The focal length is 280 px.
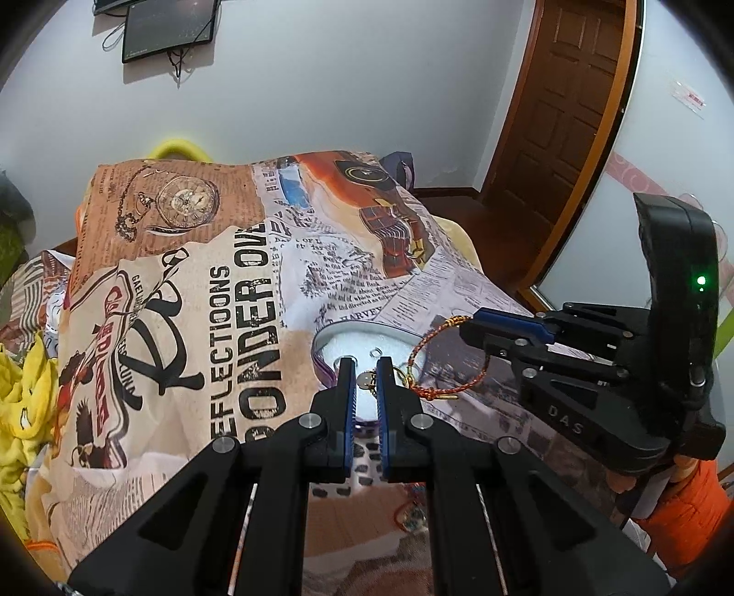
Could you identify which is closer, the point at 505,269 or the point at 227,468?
the point at 227,468

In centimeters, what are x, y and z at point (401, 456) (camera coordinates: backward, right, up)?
(-6.9, 0.9, -4.5)

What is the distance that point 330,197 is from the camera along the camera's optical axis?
557 mm

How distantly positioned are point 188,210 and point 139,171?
0.165 meters

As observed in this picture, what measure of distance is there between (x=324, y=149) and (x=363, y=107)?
1.005 ft

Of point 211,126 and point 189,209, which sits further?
point 211,126

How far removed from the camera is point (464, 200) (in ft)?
6.716

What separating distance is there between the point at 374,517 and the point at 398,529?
20 mm

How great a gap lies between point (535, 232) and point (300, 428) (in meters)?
2.037

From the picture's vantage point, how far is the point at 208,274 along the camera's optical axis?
27.7 cm

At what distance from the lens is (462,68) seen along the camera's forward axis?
123.7 cm

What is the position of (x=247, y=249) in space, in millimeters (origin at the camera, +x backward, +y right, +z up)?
(-312, -144, 55)

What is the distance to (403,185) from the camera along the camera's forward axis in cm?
137.3

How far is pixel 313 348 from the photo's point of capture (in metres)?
0.228

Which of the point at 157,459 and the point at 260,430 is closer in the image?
the point at 157,459

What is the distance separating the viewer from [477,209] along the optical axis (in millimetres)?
1970

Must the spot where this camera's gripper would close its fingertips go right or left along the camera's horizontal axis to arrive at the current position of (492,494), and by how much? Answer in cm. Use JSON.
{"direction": "right", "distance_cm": 3.4}

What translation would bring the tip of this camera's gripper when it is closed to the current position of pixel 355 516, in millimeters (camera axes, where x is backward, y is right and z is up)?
(-22, -9, -120)

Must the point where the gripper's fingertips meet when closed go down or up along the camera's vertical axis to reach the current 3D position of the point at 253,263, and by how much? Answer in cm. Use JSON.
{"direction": "up", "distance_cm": 7.2}

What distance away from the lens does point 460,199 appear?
2036 mm

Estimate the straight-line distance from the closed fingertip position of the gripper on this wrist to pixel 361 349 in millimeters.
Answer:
116

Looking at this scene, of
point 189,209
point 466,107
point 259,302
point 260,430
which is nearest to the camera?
point 260,430

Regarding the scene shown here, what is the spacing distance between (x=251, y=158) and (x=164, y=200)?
35.95 inches

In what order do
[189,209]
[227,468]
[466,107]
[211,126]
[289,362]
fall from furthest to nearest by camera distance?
[466,107], [211,126], [189,209], [289,362], [227,468]

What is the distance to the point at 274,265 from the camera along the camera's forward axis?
0.313 metres

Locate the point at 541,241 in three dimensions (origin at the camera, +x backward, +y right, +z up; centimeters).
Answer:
(-164.2, 118.3, 37.0)

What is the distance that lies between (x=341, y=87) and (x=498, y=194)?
1380mm
